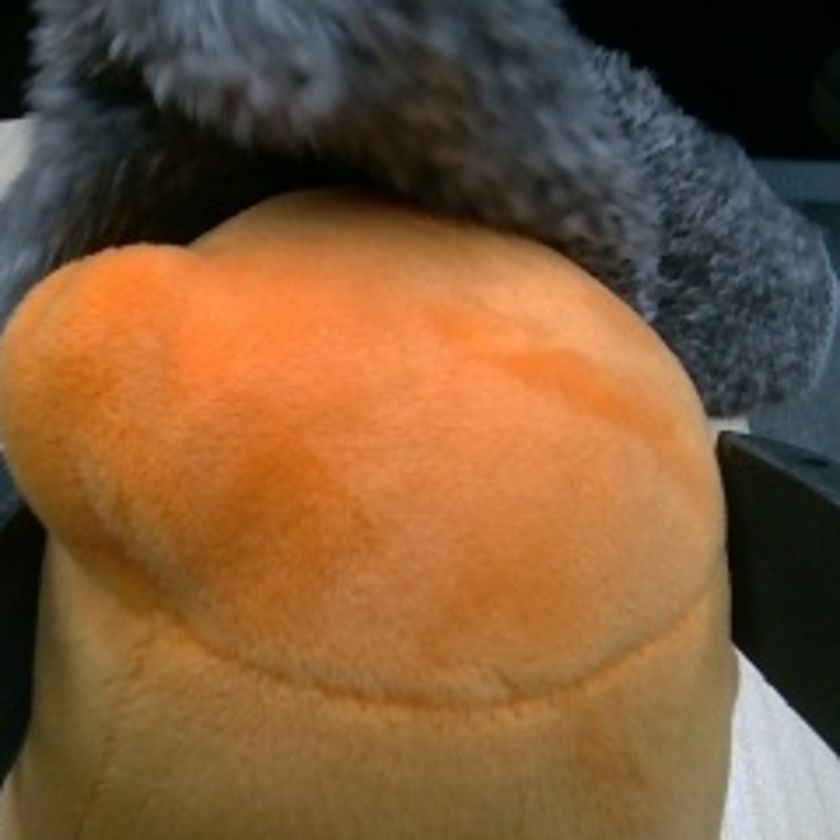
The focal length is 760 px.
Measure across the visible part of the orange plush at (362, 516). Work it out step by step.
Physical size ≈ 6.4 cm
Opposite edges: (40, 516), (722, 516)
Apparent size = 722 − 40 = 682 px
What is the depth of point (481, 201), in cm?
7.8
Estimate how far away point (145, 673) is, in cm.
6.1
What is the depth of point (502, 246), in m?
0.077
